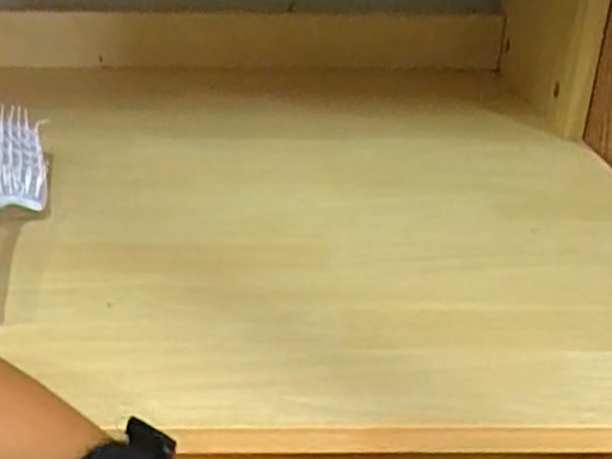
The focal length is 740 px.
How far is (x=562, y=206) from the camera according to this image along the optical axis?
1.777ft

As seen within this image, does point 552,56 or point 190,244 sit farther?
point 552,56

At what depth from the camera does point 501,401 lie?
1.145 ft

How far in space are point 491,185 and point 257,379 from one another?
29.1cm

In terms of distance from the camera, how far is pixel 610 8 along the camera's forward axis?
59.8cm

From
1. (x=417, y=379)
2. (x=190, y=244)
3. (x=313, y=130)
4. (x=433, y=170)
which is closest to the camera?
(x=417, y=379)

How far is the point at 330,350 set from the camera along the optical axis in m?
0.379

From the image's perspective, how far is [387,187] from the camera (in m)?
0.557

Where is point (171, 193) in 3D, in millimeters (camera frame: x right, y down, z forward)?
(-99, -27, 543)

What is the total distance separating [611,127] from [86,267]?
0.438 m

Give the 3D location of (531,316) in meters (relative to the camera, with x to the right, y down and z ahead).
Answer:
(0.126, 0.048, 0.418)

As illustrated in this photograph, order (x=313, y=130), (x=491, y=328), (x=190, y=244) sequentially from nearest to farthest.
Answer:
(x=491, y=328) < (x=190, y=244) < (x=313, y=130)

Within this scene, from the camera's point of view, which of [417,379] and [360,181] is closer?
[417,379]

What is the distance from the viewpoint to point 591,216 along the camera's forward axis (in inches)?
20.76

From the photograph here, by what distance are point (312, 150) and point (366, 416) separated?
1.088 feet

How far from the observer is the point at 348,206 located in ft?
1.738

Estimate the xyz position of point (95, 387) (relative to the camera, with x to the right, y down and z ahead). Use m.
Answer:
(-0.102, 0.076, 0.355)

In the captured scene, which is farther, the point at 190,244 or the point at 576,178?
the point at 576,178

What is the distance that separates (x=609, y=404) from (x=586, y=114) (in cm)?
35.7

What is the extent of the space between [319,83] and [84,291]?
0.528 m

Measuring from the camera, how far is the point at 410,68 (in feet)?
2.943

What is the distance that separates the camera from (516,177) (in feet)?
1.929

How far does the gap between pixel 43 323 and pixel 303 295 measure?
0.143 metres
